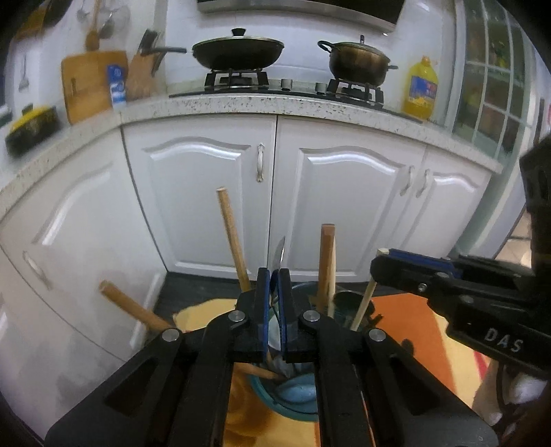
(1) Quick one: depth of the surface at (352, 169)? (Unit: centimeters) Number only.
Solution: 54.1
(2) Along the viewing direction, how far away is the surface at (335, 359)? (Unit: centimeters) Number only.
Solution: 5.6
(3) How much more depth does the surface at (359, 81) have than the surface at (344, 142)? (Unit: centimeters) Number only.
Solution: 7.9
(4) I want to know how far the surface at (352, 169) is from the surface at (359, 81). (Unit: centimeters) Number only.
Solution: 36.2
